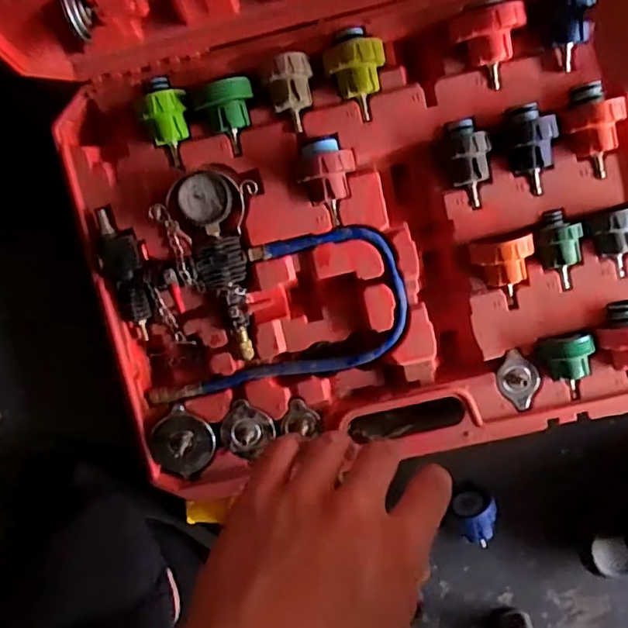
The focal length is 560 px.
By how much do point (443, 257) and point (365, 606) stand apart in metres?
0.46

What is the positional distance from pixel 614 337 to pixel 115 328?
0.51 meters

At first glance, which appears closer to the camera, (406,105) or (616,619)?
(406,105)

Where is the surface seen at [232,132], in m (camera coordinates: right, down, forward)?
(-0.083, -0.184, 0.570)

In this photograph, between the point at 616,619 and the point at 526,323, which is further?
the point at 616,619

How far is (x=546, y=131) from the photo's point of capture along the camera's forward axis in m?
0.54

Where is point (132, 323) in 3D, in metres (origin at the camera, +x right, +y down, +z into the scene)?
(-0.196, 0.010, 0.607)

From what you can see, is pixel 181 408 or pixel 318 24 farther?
pixel 181 408

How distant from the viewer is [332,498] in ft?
0.74

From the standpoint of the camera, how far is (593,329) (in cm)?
57.9

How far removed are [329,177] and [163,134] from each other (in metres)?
0.17

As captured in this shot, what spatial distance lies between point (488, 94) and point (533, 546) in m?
0.50

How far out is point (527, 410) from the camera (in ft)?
1.94

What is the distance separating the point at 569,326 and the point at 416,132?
254 millimetres

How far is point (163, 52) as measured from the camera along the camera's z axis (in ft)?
1.82

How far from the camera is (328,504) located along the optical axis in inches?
8.82

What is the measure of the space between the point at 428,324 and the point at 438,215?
11.7cm

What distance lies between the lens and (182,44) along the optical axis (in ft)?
1.80

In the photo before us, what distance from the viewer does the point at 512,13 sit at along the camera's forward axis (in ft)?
1.70

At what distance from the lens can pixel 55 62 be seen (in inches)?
21.13

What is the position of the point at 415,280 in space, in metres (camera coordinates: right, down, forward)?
(0.106, -0.035, 0.584)
